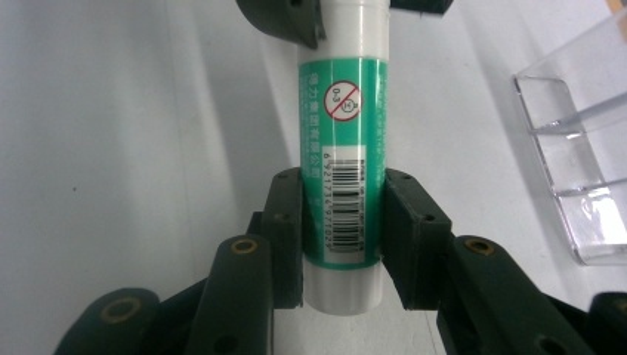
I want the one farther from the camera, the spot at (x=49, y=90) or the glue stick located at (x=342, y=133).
The spot at (x=49, y=90).
